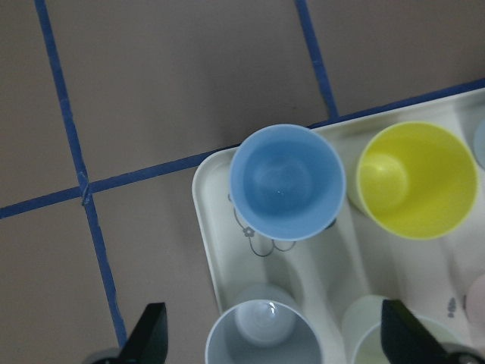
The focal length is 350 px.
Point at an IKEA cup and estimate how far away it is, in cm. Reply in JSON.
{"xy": [286, 174], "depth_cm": 29.8}
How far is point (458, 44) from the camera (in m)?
0.31
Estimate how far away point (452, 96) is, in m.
0.30
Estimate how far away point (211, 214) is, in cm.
31.2
